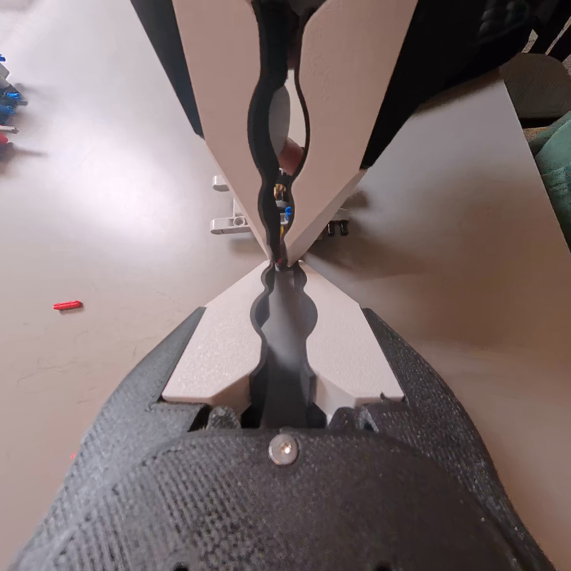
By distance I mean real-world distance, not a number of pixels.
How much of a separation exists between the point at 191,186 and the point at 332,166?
0.446 feet

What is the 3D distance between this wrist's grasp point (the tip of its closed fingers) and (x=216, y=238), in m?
0.053

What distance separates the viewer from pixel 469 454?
0.053 m

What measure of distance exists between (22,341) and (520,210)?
1.095ft

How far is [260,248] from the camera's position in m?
0.162

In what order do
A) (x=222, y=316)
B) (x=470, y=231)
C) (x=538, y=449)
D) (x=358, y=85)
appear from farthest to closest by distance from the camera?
(x=470, y=231) > (x=538, y=449) > (x=222, y=316) > (x=358, y=85)

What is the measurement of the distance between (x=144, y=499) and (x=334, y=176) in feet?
0.317

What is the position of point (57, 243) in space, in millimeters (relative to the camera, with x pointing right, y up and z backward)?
(-164, 31, -173)

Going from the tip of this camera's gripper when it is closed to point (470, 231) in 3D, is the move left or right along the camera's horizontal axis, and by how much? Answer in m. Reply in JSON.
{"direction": "right", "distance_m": 0.120}

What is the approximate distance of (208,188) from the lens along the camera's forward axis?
0.588 ft

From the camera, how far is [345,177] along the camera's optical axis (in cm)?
8.3

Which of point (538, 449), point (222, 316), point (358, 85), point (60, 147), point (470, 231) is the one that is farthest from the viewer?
point (60, 147)

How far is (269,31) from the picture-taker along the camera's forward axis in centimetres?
6.6

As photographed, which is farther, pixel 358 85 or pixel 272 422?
pixel 272 422

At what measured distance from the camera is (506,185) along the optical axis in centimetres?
16.3

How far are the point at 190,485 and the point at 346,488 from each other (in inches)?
1.15

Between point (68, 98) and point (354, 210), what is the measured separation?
0.900ft

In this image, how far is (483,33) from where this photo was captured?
6.96 inches

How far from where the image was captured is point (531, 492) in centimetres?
11.5

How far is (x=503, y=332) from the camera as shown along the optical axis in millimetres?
137

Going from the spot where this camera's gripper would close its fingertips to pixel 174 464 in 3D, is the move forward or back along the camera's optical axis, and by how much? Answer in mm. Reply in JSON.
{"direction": "back", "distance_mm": 105}

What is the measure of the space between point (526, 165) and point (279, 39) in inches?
7.68

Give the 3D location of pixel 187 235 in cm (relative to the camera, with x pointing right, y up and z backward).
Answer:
(-6.9, 3.5, -16.9)

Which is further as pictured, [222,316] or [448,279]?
[448,279]

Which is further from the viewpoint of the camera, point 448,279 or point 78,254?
point 78,254

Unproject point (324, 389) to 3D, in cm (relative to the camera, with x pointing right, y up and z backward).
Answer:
(1.1, -3.0, -6.9)

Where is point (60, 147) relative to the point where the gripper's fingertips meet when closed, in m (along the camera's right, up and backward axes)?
(-0.187, 0.100, -0.047)
